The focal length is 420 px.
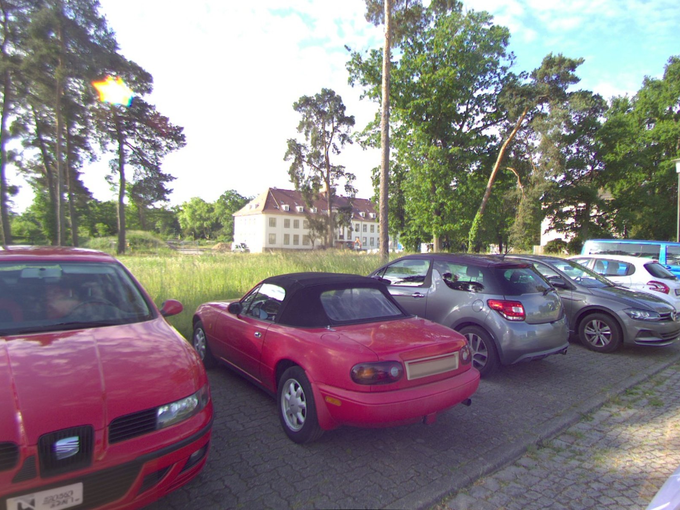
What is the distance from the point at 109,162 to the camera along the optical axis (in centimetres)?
3877

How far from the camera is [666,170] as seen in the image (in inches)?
1987

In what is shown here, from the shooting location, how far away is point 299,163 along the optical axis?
5568cm

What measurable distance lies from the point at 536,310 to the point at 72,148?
44.7m

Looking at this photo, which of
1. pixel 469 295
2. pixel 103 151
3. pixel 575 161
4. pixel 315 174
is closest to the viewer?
pixel 469 295

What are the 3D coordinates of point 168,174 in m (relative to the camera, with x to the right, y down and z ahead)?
(-17.79, -8.09, 44.75)

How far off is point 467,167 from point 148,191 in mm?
35561

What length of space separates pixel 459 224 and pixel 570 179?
17245 millimetres

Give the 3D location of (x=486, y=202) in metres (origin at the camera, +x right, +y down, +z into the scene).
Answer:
(14.92, -5.16, 41.97)

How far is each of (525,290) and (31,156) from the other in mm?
53044

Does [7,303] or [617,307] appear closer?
[7,303]

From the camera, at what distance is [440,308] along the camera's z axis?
18.1 ft

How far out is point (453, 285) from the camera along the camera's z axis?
538cm

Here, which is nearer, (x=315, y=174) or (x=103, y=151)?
(x=103, y=151)

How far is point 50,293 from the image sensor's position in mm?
4538

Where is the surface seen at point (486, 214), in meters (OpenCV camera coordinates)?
(15.42, -4.08, 43.44)

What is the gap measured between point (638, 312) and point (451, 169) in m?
38.8

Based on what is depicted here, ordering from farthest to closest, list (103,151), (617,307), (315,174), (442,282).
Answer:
(315,174)
(103,151)
(617,307)
(442,282)

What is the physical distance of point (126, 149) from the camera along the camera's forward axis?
3976 centimetres

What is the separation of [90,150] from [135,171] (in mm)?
4299

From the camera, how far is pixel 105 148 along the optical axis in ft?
143

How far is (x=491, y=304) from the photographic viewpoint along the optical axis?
499 cm

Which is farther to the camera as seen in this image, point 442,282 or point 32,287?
point 442,282
